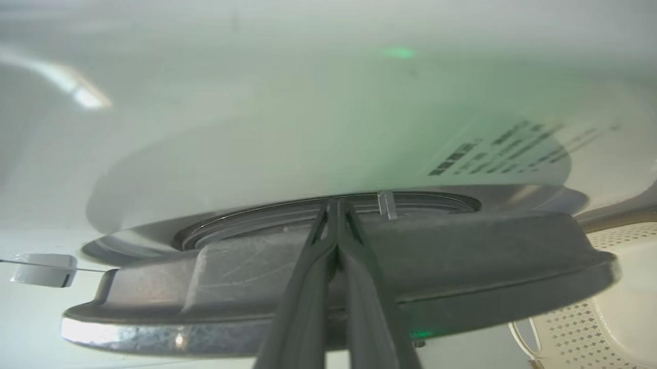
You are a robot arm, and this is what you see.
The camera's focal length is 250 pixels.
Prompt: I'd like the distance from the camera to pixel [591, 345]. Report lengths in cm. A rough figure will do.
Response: 35 centimetres

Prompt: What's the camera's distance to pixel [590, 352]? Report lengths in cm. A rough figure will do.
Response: 34 centimetres

